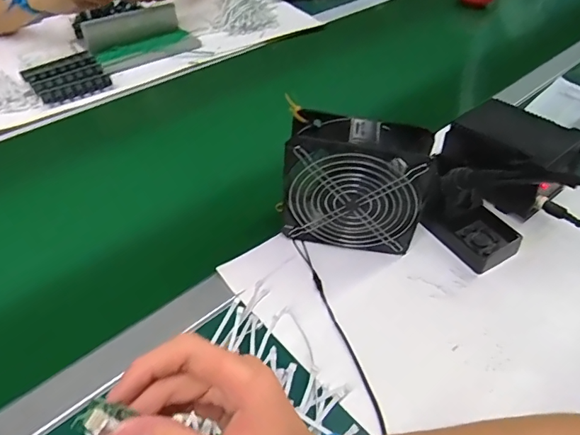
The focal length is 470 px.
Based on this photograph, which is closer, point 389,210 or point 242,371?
point 242,371

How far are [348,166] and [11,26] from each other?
816 mm

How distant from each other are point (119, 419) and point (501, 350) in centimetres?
37.0

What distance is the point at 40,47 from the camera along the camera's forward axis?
2.908 feet

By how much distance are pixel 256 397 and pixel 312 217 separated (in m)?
0.30

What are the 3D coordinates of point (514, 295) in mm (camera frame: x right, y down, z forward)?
(245, 85, 499)

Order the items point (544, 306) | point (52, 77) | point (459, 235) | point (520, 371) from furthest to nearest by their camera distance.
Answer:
point (52, 77), point (459, 235), point (544, 306), point (520, 371)

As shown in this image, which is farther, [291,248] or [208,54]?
[208,54]

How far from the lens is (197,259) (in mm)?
1164

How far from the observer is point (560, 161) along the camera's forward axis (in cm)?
59.7

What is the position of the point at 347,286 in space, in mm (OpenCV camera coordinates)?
(62, 75, 506)

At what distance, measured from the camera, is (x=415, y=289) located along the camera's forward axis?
20.07 inches

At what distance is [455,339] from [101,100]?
0.65 metres

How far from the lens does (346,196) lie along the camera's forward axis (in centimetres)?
49.2

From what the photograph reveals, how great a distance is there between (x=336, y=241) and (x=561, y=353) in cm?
25.9

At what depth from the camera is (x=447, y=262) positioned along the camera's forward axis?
1.780ft

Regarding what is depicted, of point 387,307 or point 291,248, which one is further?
point 291,248

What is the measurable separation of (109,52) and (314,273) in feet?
1.89

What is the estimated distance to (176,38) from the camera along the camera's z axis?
0.89 metres

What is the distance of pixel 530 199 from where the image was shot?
1.869 ft

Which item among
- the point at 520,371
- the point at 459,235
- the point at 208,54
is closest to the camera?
the point at 520,371

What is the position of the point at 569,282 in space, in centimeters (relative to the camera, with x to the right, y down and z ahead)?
(31.2, 7.2, 50.7)

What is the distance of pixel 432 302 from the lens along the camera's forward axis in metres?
0.50
